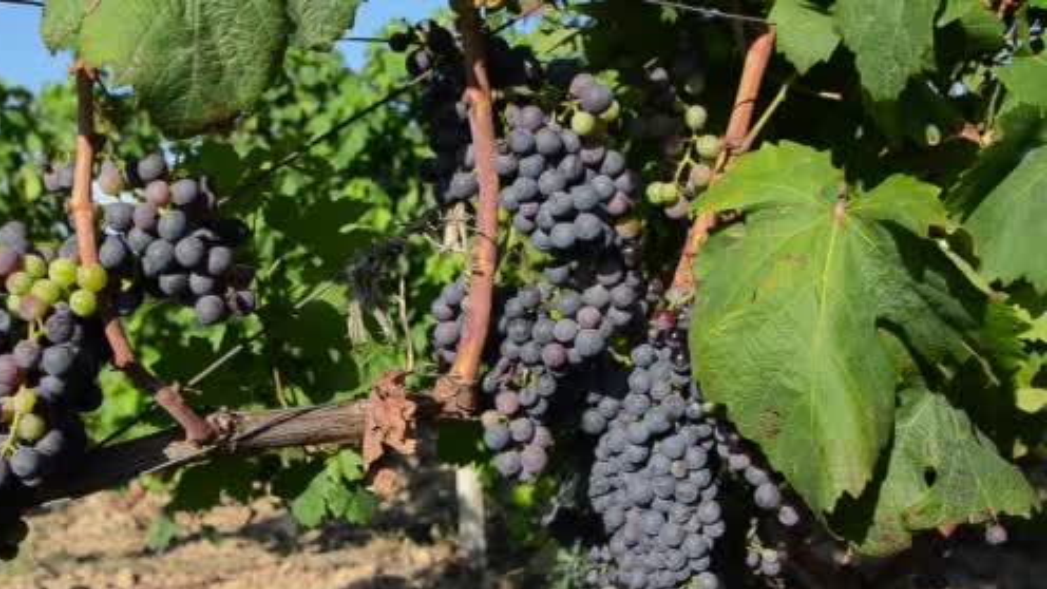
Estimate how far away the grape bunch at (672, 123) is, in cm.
140.6
